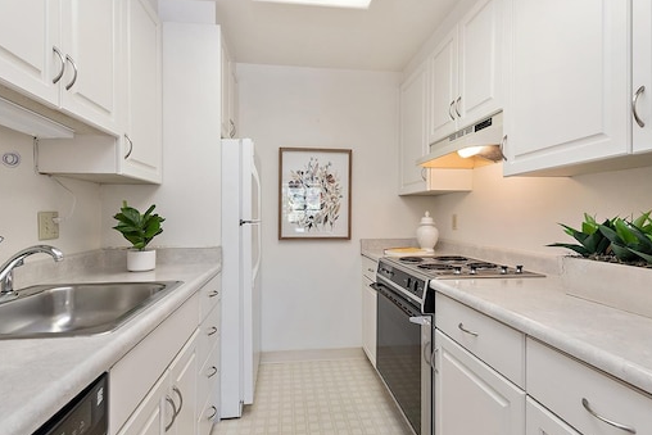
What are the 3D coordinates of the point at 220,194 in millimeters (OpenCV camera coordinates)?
(-615, -131, 1967)

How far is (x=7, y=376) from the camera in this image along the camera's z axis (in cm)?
56

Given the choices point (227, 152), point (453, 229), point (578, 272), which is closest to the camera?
point (578, 272)

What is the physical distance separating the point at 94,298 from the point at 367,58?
2.45 meters

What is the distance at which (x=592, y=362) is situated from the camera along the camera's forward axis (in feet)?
2.31

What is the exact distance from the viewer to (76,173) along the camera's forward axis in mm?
1465

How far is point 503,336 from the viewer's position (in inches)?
40.4

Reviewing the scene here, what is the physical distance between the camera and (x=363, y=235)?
2936 millimetres

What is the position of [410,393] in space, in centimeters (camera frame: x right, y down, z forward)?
(41, 87, 168)

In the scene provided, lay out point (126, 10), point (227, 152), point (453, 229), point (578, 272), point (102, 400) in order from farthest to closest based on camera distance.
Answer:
point (453, 229), point (227, 152), point (126, 10), point (578, 272), point (102, 400)

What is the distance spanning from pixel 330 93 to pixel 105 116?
194cm

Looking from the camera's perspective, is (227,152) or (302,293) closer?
(227,152)

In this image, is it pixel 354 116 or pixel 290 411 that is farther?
pixel 354 116

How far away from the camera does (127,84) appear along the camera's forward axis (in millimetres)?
1527

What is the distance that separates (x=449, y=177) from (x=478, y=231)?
1.36 ft

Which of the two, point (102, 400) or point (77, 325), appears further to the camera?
point (77, 325)

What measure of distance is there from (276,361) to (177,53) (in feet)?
7.58

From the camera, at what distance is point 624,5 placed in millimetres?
1015

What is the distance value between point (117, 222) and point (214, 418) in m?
1.25

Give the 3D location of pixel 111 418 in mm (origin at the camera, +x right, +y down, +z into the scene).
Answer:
(-463, 434, 717)

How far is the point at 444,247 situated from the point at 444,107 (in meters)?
1.13

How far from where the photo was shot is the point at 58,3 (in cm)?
104

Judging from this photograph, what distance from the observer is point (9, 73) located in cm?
84
